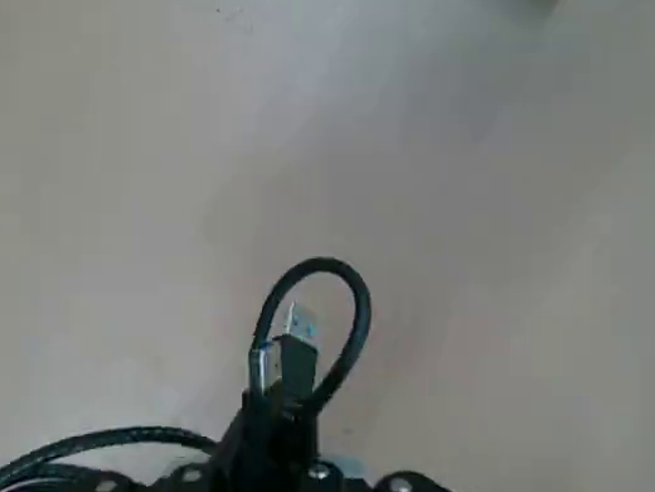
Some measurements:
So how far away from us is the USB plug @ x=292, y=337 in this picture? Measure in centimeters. 16.0
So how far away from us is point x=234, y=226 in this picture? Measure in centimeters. 40.0
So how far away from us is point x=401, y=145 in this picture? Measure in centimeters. 39.3
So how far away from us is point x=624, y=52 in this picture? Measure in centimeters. 38.4
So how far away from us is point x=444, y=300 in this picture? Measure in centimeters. 41.2
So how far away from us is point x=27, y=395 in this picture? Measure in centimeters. 41.9
